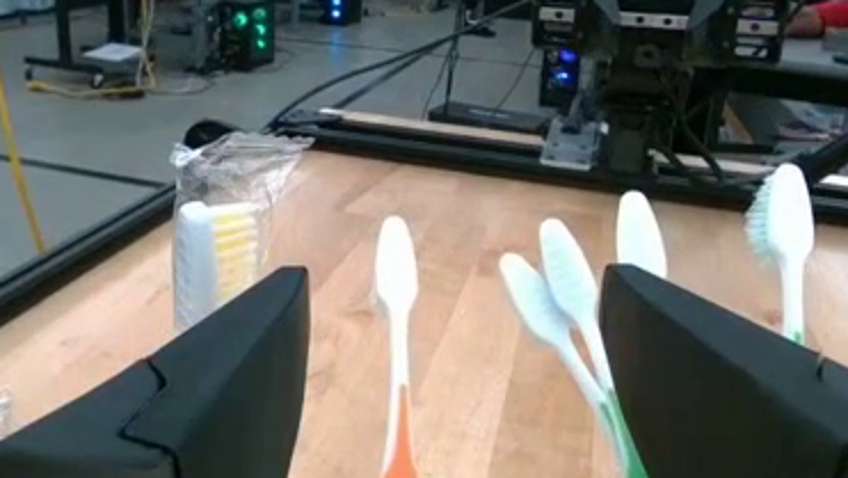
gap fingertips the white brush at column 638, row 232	5.3 inches
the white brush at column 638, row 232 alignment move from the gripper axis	right: 2.7 inches, down: 1.7 inches
